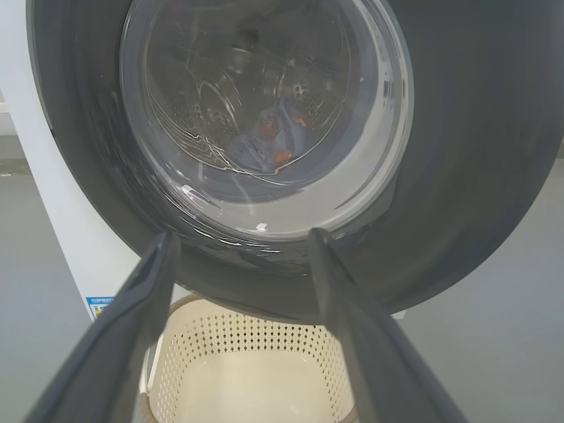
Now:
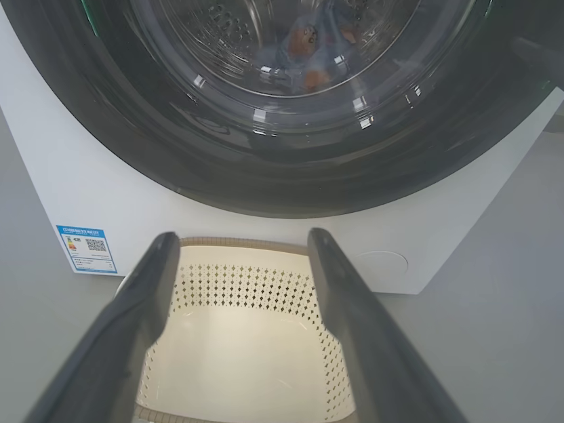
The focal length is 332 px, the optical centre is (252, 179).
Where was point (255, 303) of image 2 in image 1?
[261, 345]
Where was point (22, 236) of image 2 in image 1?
[50, 315]
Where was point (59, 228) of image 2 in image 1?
[88, 300]
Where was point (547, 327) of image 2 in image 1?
[517, 329]
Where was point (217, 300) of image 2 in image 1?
[227, 347]
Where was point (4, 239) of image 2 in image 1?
[34, 319]
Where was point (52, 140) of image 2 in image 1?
[86, 226]
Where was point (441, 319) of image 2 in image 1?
[423, 336]
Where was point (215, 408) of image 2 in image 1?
out of view
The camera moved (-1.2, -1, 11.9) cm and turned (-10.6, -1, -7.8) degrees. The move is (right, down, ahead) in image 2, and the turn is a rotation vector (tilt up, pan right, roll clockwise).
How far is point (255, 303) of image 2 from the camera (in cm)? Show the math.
Match in image 1: (261, 345)
Lens distortion: small
Without the rotation = (261, 345) rotated by (10.6, 1, 7.8) degrees = (249, 274)
Shift in y = 274 - 303 = -29 px
Pixels from centre = 274 - 179 = 95 px
Depth = (focal length * move down - pixels from centre * move ahead) / shift = (332 * (-1) - 95 * 11.9) / (-29) = (-332 - 1130.5) / (-29) = -1462.5 / (-29) = 50.4 cm
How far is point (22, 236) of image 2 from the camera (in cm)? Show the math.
Match in image 1: (50, 315)
Lens distortion: small
Without the rotation = (50, 315) rotated by (10.6, 1, 7.8) degrees = (56, 221)
Shift in x = 56 - 22 = 34 px
Pixels from centre = 56 - 252 = -196 px
Depth = (focal length * move right - pixels from centre * move ahead) / shift = (332 * (-1.2) - (-196) * 11.9) / 34 = (-398.4 - (-2332.4)) / 34 = 1934 / 34 = 56.9 cm
